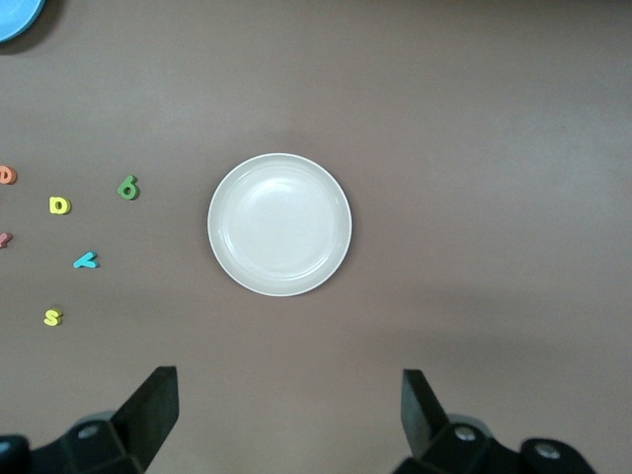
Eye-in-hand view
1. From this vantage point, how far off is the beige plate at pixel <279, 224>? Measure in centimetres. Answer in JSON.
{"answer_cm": 54.7}
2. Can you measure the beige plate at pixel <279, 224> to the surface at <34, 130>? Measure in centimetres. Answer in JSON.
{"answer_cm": 37.6}
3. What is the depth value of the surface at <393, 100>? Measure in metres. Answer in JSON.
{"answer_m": 0.525}
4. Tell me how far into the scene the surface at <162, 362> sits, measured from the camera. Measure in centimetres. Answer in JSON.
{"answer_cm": 58.7}
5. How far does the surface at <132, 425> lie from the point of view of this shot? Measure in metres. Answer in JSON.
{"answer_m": 0.113}
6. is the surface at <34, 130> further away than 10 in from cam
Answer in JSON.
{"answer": true}
